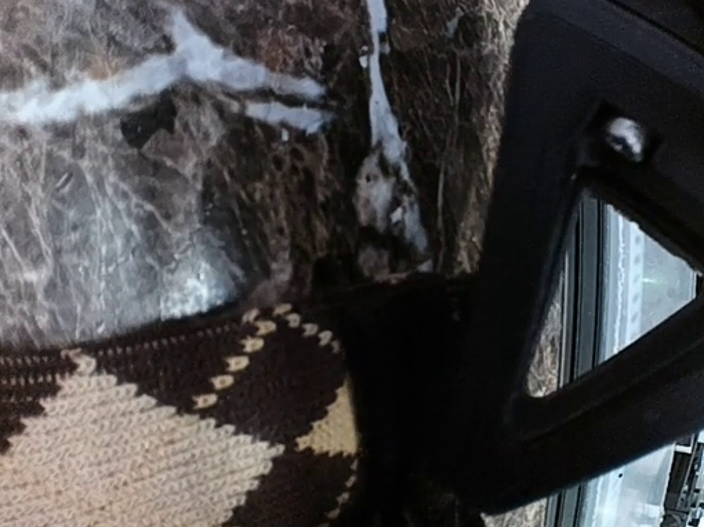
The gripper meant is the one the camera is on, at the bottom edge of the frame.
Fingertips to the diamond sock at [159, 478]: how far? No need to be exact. 6 cm.
